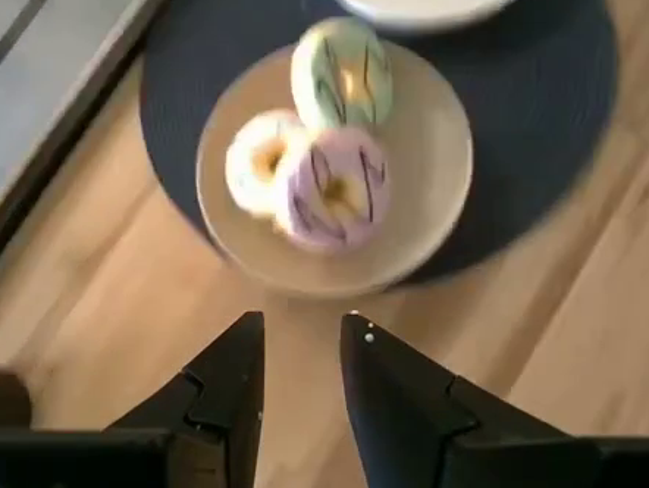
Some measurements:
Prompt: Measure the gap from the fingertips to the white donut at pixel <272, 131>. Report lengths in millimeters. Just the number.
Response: 271

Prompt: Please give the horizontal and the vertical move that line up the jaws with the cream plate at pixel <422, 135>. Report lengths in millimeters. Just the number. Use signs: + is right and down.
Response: (104, -19)

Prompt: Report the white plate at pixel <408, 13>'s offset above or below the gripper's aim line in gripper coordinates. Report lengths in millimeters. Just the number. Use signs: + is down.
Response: -109

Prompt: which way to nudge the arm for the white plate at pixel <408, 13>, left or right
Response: right

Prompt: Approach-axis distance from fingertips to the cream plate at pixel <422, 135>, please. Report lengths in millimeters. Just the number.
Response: 266

